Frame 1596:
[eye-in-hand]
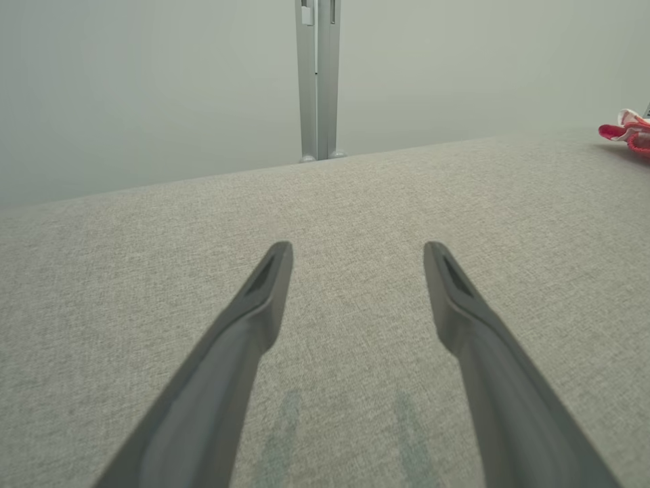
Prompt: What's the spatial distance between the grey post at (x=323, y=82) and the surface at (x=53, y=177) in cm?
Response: About 47.2 centimetres.

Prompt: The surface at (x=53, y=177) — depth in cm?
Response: About 52.7 centimetres.

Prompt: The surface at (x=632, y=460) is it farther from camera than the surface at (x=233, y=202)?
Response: Nope.

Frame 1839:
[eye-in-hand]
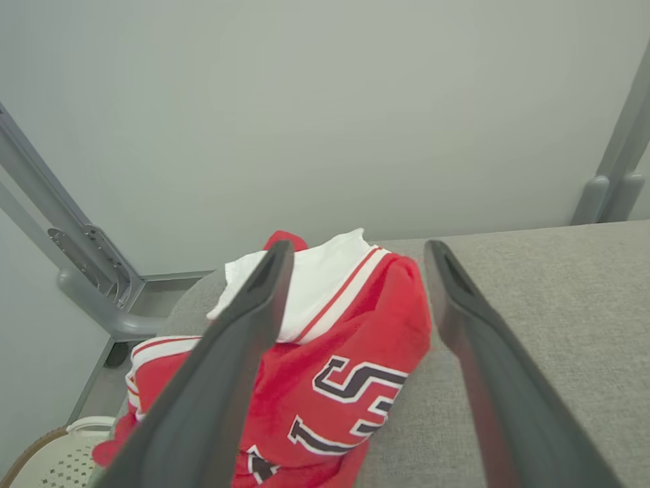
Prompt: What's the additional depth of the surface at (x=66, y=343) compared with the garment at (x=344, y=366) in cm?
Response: About 37.9 centimetres.

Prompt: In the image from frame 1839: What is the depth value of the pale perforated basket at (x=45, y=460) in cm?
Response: About 47.0 centimetres.

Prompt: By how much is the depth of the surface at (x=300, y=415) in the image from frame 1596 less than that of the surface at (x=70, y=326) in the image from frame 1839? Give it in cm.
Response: 43.6 centimetres.

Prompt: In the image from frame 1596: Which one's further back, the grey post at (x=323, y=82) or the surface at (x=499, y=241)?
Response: The grey post at (x=323, y=82).

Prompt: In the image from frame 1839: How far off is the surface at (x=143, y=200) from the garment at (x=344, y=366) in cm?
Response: About 60.8 centimetres.

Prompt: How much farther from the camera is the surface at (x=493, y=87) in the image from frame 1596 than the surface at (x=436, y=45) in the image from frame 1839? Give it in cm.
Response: 28.4 centimetres.

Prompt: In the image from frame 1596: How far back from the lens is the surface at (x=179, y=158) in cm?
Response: About 57.9 centimetres.

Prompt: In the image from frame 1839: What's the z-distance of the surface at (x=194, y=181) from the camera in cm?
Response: About 61.4 centimetres.

